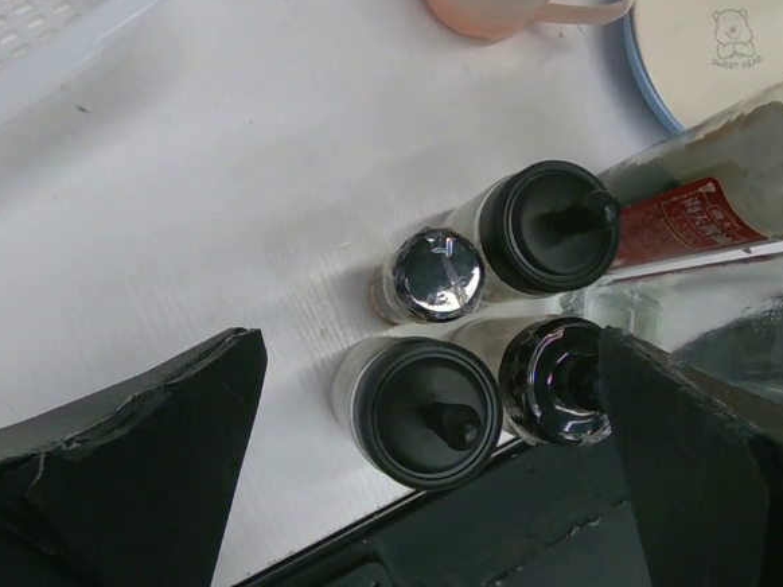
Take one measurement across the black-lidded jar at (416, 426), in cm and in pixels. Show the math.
True span ≈ 6.0 cm
Edges: (414, 487), (419, 338)
Span in the image = sqrt((419 - 414)^2 + (487 - 338)^2) = 149 px
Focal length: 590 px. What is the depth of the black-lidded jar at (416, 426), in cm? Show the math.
Distance from the camera = focal length * true span / span in the image = 590 * 6.0 / 149 = 23.8 cm
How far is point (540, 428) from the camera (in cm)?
25.4
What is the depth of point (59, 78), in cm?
22.3
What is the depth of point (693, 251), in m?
0.274
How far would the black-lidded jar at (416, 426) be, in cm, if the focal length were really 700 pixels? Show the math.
Distance from the camera = focal length * true span / span in the image = 700 * 6.0 / 149 = 28.2 cm
